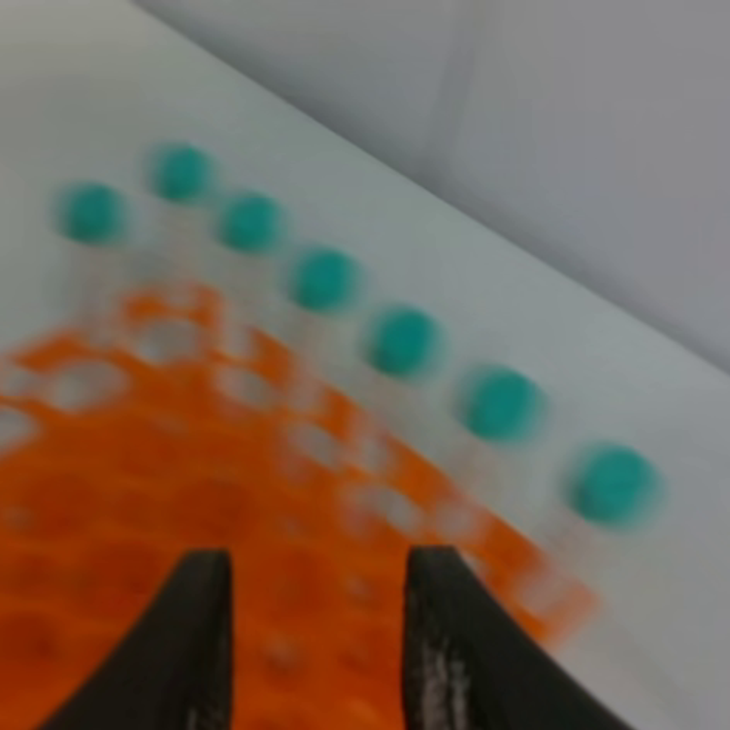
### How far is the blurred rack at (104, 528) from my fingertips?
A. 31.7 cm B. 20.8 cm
B

